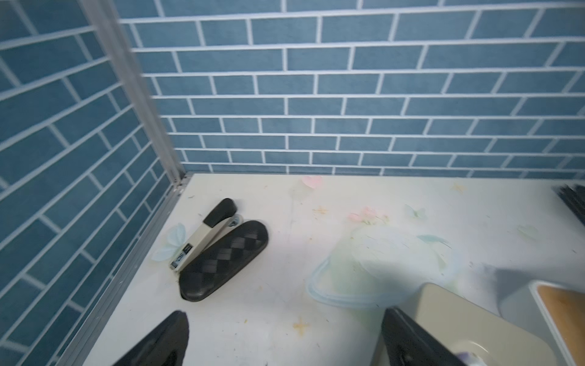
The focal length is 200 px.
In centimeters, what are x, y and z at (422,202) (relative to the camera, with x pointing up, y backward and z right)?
(-1.2, -44.8, 29.9)

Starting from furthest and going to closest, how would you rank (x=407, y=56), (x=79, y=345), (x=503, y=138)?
1. (x=503, y=138)
2. (x=407, y=56)
3. (x=79, y=345)

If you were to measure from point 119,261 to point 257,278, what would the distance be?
304mm

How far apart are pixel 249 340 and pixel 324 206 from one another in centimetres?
26.7

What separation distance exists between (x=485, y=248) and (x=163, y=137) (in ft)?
2.334

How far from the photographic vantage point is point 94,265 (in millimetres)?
373

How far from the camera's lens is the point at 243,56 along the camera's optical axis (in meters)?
0.400

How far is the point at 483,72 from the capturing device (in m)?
0.379

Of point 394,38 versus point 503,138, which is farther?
point 503,138

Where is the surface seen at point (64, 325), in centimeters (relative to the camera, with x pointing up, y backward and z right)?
(-19.2, -32.6, -35.3)

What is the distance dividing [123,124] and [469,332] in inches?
24.41

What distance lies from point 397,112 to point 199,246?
46.6 centimetres

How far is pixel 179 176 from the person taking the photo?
1.877ft

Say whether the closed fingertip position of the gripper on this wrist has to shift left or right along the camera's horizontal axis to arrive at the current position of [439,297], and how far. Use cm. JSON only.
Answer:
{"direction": "right", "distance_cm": 16.4}

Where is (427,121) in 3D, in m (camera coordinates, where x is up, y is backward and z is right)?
(0.151, -0.445, 0.309)

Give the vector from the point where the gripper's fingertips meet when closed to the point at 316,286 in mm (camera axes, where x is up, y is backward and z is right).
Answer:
(-85, -234, 49)

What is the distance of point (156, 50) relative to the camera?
40.7 cm

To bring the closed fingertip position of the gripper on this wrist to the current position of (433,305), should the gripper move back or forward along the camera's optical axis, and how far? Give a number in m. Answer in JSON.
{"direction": "forward", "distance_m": 0.119}

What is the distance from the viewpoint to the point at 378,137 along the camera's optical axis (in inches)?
18.84

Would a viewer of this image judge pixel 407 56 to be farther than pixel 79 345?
Yes

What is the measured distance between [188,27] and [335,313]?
0.524 m

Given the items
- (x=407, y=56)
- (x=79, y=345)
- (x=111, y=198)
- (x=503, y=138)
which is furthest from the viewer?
(x=503, y=138)

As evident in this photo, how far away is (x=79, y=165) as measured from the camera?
0.344 meters

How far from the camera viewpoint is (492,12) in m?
0.328

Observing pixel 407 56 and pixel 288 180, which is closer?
pixel 407 56

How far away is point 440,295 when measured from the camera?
218 millimetres

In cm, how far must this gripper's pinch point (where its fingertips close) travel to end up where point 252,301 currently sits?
24.9
